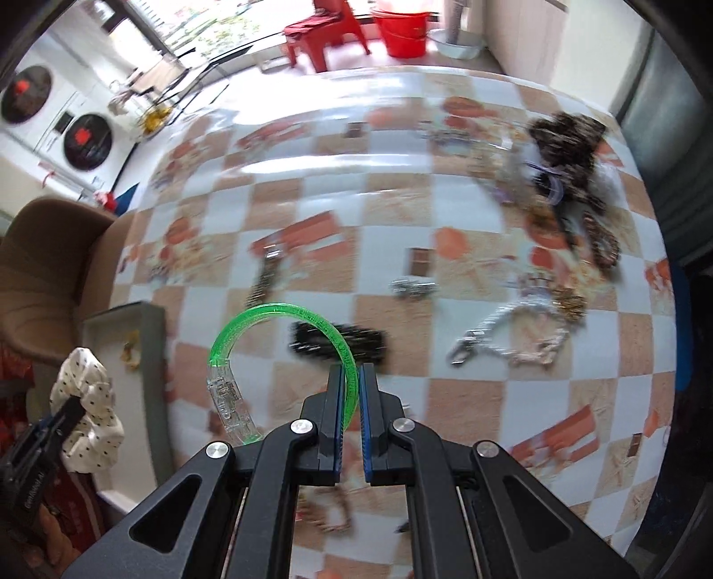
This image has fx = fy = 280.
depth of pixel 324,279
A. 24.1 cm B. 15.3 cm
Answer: A. 24.1 cm
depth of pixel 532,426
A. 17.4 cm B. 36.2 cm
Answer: A. 17.4 cm
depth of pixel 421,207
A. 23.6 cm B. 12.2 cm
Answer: A. 23.6 cm
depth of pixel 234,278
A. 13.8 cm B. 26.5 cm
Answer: B. 26.5 cm
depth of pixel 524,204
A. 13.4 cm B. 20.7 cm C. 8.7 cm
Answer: B. 20.7 cm
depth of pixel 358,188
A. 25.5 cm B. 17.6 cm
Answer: A. 25.5 cm
